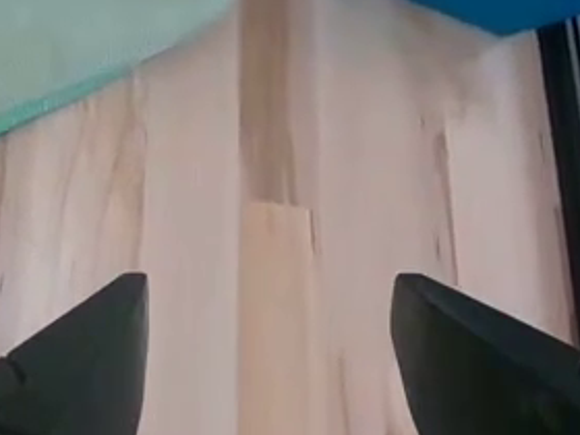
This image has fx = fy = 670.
Compare the surface at (386, 355) with the surface at (525, 98): which one is closer to the camera?
the surface at (386, 355)
does the camera sit more than 80 cm from the surface at (520, 154)
Write 1 for yes and 0 for no.
0
Give me the direct distance from the surface at (520, 154) to the surface at (386, 355). (in centimetres)
16.5 cm
How far is the surface at (17, 156) from where the picture was taken, in centimetres?
23.1 cm
Would you say the surface at (411, 353) or the surface at (241, 278) is farther from the camera?
the surface at (241, 278)
Distance of the surface at (17, 156) relative to the surface at (241, 278), in centimetres?
10.1 cm
